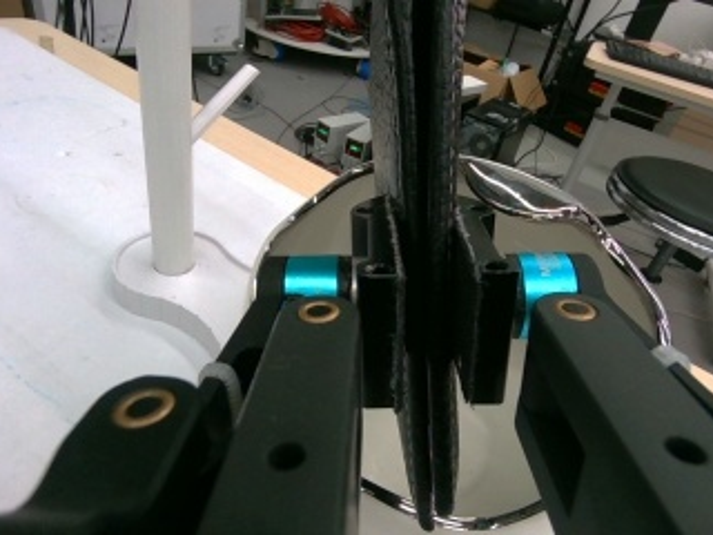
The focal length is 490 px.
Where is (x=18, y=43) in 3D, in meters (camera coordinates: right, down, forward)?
(-0.326, -0.217, 0.482)

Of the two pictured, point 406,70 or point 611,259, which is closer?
point 406,70

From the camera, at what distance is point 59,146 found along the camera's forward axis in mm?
350

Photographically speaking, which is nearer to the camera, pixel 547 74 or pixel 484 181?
pixel 484 181

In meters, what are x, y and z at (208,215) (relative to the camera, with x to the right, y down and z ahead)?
(-0.095, -0.034, 0.316)

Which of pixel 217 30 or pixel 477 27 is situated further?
pixel 477 27

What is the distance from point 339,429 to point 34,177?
339 mm

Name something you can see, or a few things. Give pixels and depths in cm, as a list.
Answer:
- wallet [422,110]: 8.4 cm

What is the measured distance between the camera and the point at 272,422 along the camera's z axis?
2.13 inches

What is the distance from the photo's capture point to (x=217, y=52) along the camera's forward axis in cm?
217.5

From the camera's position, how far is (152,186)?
0.724 feet

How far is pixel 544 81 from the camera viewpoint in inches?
98.29

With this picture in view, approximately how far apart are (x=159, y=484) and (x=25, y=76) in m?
0.500

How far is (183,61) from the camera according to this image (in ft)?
0.631

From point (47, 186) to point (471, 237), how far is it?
309 millimetres

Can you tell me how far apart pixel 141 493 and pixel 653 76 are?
1283 mm

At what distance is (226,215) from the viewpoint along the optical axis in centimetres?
31.9

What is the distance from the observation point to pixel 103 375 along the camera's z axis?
209 millimetres
